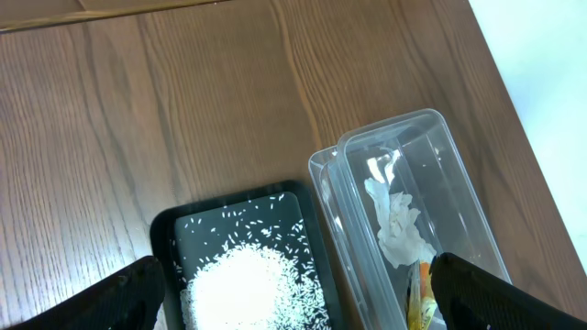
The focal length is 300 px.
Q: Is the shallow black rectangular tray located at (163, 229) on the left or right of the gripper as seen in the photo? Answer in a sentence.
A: In the photo, the shallow black rectangular tray located at (163, 229) is found to the left of the gripper.
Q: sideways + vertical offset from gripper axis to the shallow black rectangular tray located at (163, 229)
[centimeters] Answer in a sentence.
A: The alignment correction needed for the shallow black rectangular tray located at (163, 229) in gripper coordinates is 16.0 cm to the left and 15.7 cm down.
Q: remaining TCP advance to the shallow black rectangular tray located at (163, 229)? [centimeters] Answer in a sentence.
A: Counting only the direction the gripper points, the shallow black rectangular tray located at (163, 229) is ahead of the jaw tips by 21.9 cm.
